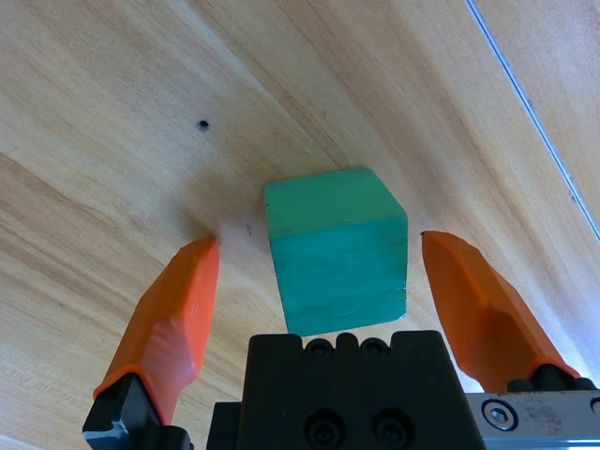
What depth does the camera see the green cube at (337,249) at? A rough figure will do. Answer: approx. 0.11 m
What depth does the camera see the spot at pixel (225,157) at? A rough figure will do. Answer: approx. 0.13 m
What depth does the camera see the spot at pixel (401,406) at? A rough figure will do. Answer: approx. 0.06 m
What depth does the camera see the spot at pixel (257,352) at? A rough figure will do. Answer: approx. 0.07 m
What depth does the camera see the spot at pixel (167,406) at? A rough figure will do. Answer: approx. 0.09 m
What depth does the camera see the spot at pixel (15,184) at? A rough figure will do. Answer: approx. 0.13 m
